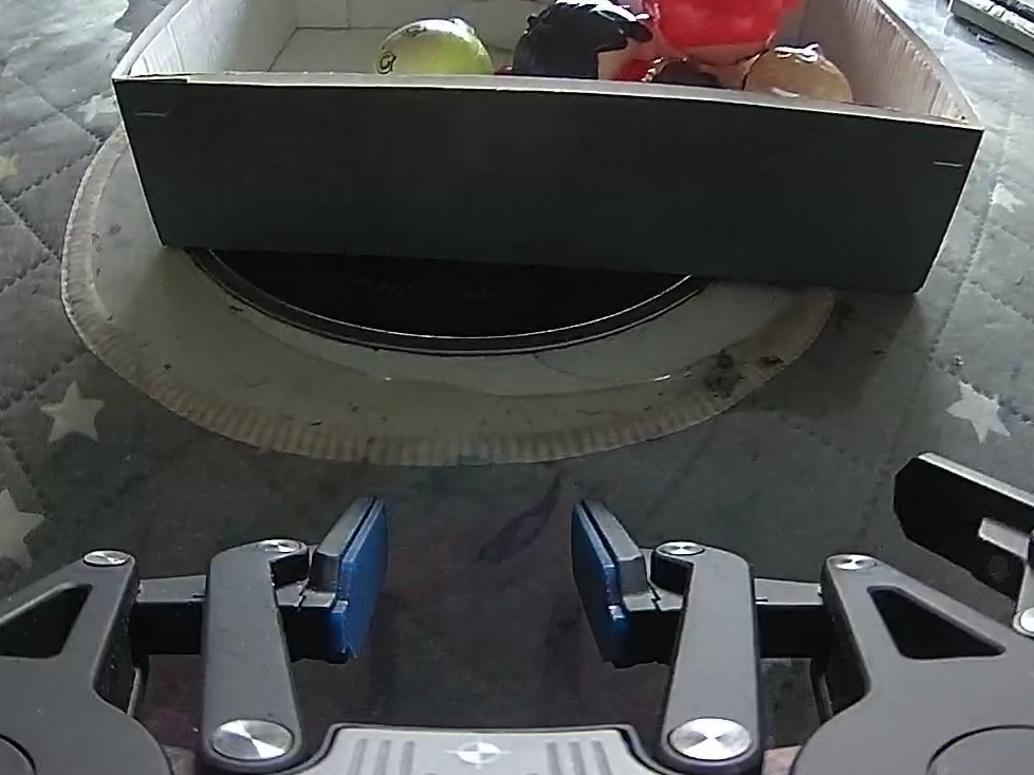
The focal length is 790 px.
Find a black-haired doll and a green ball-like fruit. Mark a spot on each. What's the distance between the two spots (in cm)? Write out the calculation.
Black-haired doll: pixel (578, 32), depth ≈ 26.9 cm
Green ball-like fruit: pixel (436, 48), depth ≈ 26.6 cm
Offset in the image plane ≈ 5.2 cm
Depth offset = 26.9 - 26.6 = 0.3 cm
Distance = sqrt(offset in the image plane^2 + depth offset^2) = sqrt(5.2^2 + 0.3^2) = 5.2 cm
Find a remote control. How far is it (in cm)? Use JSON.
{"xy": [1028, 26], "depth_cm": 46.4}
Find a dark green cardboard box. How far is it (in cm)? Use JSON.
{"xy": [541, 185], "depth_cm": 22.8}
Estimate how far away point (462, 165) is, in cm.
22.4
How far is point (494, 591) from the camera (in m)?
0.173
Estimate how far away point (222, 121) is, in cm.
21.7
